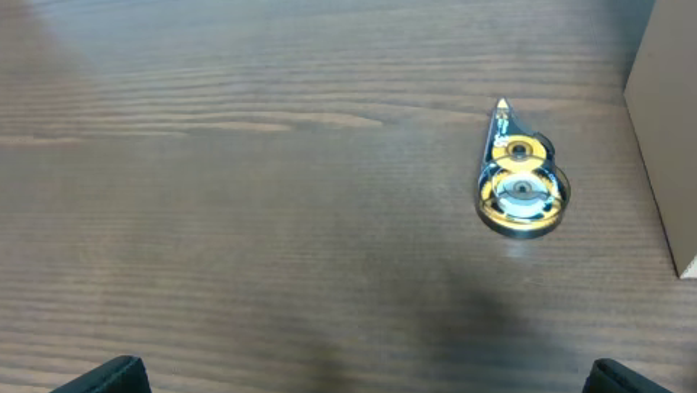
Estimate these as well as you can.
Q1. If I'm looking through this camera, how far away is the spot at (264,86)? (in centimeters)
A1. around 35.5 cm

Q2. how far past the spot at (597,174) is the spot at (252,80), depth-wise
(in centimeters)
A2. around 10.6 cm

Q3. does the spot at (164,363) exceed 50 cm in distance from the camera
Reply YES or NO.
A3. NO

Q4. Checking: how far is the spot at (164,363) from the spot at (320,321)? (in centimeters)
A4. around 7.8 cm

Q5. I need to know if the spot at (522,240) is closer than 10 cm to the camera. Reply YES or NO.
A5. NO

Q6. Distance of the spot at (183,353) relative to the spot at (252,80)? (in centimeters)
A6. around 21.2 cm

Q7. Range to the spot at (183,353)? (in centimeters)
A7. around 22.6 cm

